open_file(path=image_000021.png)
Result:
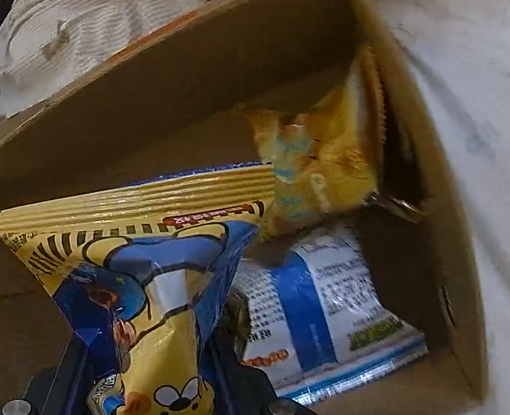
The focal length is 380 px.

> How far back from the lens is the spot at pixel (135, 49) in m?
0.151 meters
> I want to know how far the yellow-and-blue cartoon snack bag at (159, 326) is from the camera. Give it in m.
0.076 meters
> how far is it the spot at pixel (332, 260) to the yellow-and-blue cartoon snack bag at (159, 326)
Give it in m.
0.117 meters
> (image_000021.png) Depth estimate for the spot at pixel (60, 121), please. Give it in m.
0.180 meters
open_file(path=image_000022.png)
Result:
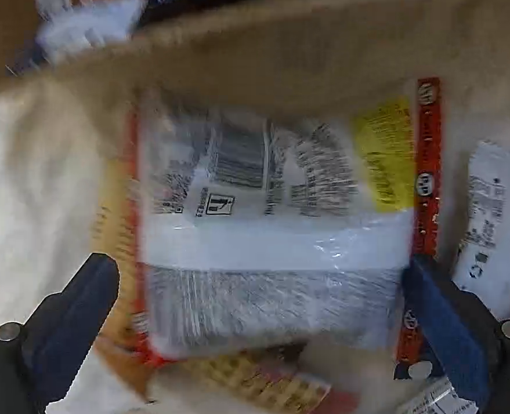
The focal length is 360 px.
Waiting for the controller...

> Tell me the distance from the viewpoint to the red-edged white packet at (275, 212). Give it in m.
0.100 meters
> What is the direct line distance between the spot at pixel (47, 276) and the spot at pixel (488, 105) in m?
0.242 meters
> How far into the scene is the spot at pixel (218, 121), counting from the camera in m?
0.113 meters
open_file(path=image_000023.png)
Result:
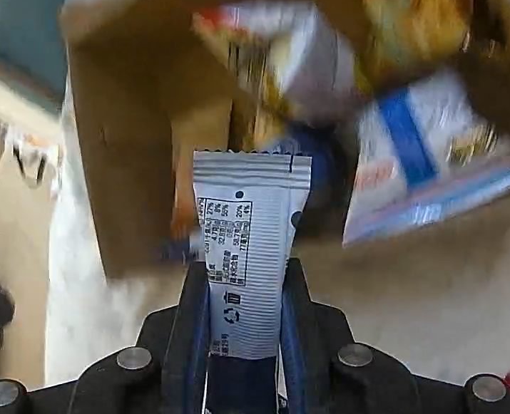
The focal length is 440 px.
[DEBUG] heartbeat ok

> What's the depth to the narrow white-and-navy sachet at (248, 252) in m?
0.112 meters
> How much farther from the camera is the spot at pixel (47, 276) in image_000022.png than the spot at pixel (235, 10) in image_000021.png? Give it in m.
0.047 meters
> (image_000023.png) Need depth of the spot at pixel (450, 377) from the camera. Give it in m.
0.225 meters
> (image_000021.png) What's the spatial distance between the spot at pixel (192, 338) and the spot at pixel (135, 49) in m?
0.129 meters
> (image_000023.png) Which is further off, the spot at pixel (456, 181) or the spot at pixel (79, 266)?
The spot at pixel (79, 266)
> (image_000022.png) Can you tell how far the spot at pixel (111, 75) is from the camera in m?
0.162 meters
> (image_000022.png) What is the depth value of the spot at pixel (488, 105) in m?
0.105 meters
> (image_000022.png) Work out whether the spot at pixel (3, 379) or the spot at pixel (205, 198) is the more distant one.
The spot at pixel (205, 198)
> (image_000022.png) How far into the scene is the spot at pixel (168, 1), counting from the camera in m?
0.103 meters
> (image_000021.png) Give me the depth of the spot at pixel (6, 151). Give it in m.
0.182 meters
